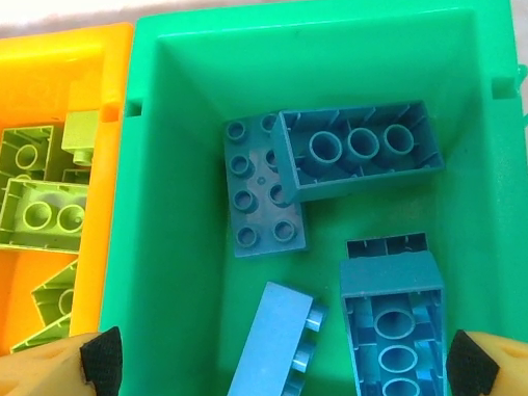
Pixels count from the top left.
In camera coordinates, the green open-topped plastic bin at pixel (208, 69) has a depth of 153mm.
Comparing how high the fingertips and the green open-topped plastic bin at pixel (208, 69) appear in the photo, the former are lower.
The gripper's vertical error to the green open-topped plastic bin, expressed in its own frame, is 50mm up.
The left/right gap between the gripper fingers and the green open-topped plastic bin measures 27mm left.
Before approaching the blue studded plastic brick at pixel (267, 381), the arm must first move 5mm left and 53mm down.
